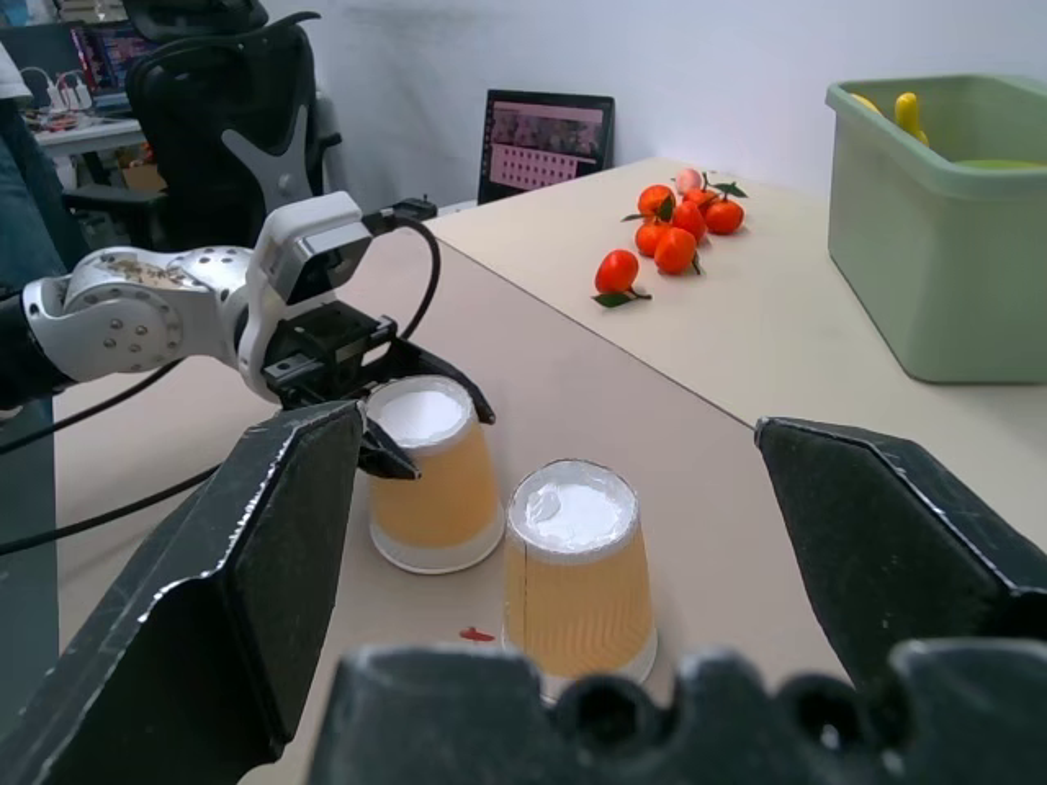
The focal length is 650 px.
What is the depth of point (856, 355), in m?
0.484
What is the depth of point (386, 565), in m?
0.348
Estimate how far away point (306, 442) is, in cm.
7.7
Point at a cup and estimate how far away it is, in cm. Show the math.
Pixel: (437, 522)
Endpoints: (432, 376), (438, 572)
Span in pixels = √((438 - 432)² + (572 - 376)²) = 196 px
Real span ≈ 10.1 cm
Depth = focal length · real span / span in pixels = 650 · 10.1 / 196 = 33.5 cm
